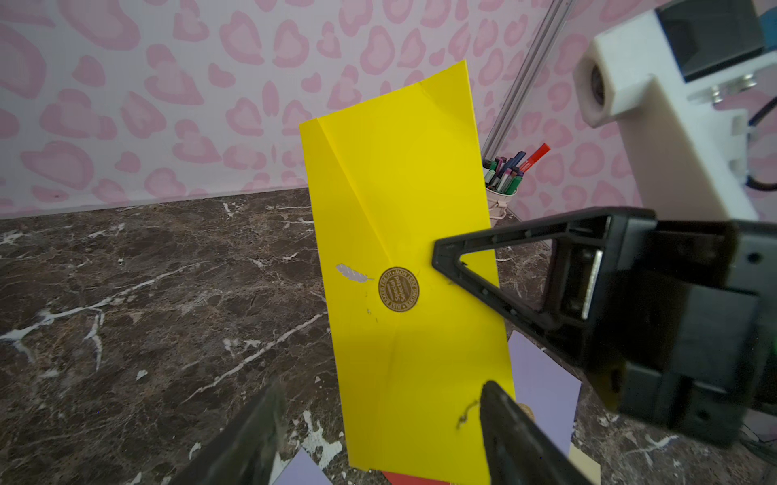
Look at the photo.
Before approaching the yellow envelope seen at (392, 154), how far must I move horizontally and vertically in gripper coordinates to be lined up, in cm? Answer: 0.7 cm right and 6.1 cm up
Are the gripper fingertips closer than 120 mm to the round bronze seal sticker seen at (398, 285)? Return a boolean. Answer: true
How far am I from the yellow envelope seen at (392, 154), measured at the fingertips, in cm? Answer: about 10.8 cm
